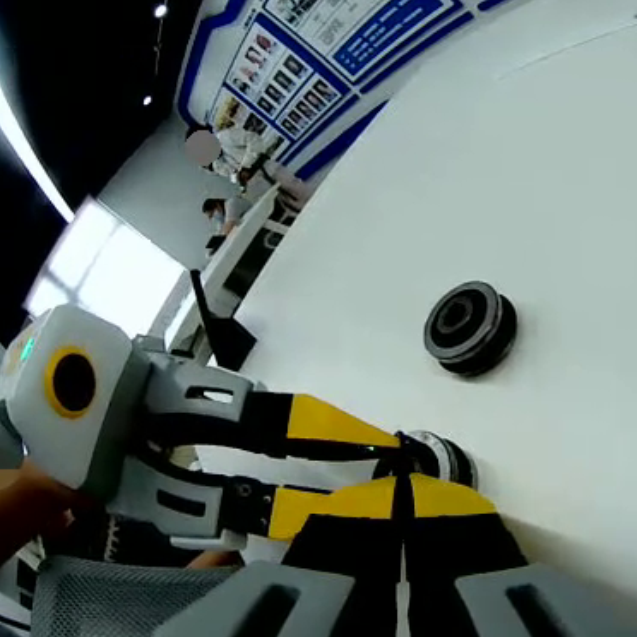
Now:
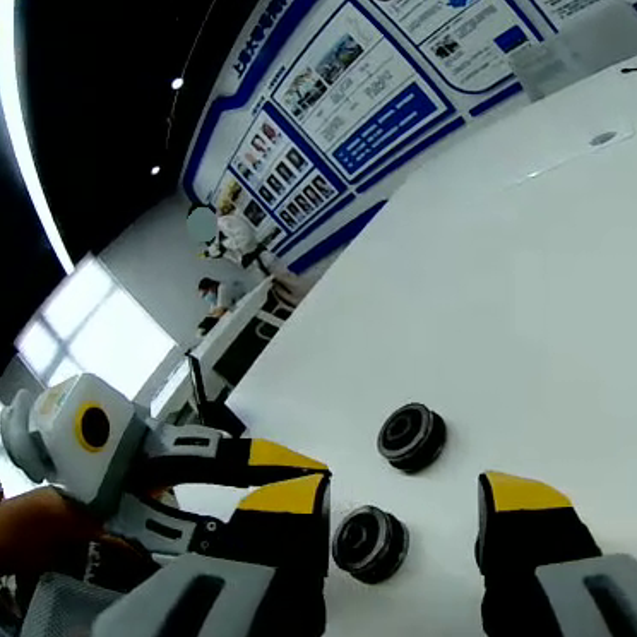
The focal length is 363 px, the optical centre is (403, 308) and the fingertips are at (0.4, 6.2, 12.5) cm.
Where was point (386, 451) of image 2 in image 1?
[438, 349]
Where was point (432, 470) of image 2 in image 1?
[504, 370]
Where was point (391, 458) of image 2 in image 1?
[445, 358]
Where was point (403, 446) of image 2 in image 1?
[462, 341]
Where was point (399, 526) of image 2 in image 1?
[464, 458]
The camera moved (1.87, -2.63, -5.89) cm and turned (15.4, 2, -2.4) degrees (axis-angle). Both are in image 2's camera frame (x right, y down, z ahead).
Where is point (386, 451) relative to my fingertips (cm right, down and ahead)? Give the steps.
In image 1: (438, 349)
Lens distortion: small
Corrected for the turn = (438, 349) rotated by (-15.4, -2, 2.4) degrees = (423, 455)
Shift in x = 423 - 386 = 37 px
Pixels from centre = 423 - 403 = 20 px
Depth = (focal length * move right - pixels from centre * move ahead) / shift = (363 * 1.87 - 20 * (-5.89)) / 37 = (678.81 - (-117.8)) / 37 = 796.61 / 37 = 21.5 cm
Right of the camera ~ -1.1 cm
Down from the camera ~ 9.0 cm
From the fingertips = (right, down, depth) - fingertips = (-1.1, 9.0, 21.5) - (0.4, 6.2, 12.5) = (-1.5, 2.8, 9.0) cm
Between the fingers? no
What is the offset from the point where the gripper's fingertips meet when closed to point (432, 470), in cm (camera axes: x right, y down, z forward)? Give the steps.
In image 1: (504, 370)
Lens distortion: small
Corrected for the turn = (504, 370) rotated by (-15.4, -2, 2.4) degrees = (494, 481)
Shift in x = 494 - 432 = 62 px
Pixels from centre = 494 - 403 = 91 px
Depth = (focal length * move right - pixels from centre * move ahead) / shift = (363 * 1.87 - 91 * (-5.89)) / 62 = (678.81 - (-535.99)) / 62 = 1214.8 / 62 = 19.6 cm
Right of the camera ~ 1.7 cm
Down from the camera ~ 9.5 cm
From the fingertips = (right, down, depth) - fingertips = (1.7, 9.5, 19.6) - (0.4, 6.2, 12.5) = (1.3, 3.3, 7.1) cm
Between the fingers? no
